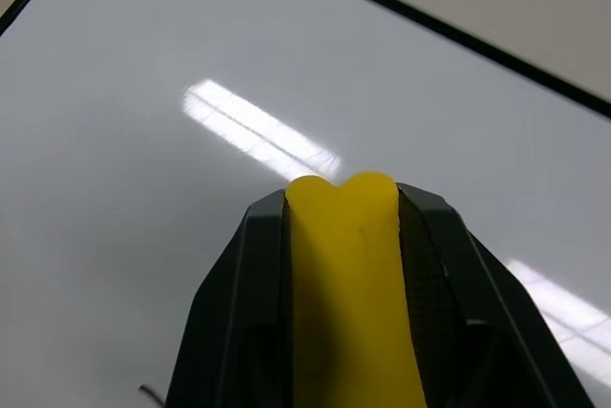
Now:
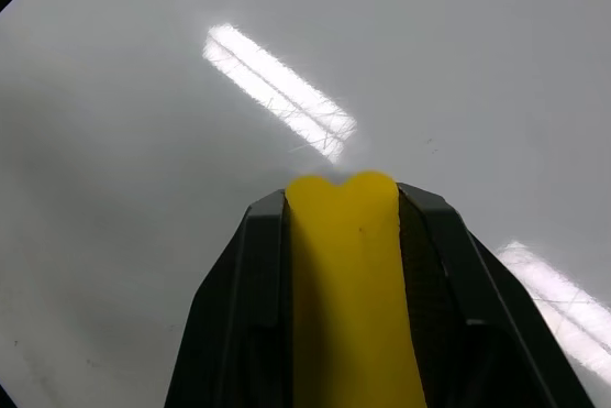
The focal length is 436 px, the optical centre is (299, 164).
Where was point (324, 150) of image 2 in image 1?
hidden
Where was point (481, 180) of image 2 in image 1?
hidden
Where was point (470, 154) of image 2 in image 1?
hidden
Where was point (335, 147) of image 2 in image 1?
hidden
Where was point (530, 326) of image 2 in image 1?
on the gripper
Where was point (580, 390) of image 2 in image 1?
on the gripper
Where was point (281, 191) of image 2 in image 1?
on the gripper
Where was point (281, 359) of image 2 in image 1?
on the gripper
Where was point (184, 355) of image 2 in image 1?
on the gripper
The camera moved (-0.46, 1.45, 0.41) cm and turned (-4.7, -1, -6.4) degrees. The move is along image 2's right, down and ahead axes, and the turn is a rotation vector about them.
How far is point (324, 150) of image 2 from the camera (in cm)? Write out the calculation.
Same point in image 1: hidden, so can't triangulate
Depth by eye ~ 12.4 cm
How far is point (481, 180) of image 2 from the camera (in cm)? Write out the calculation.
Same point in image 1: hidden, so can't triangulate
Depth by eye ~ 11.5 cm
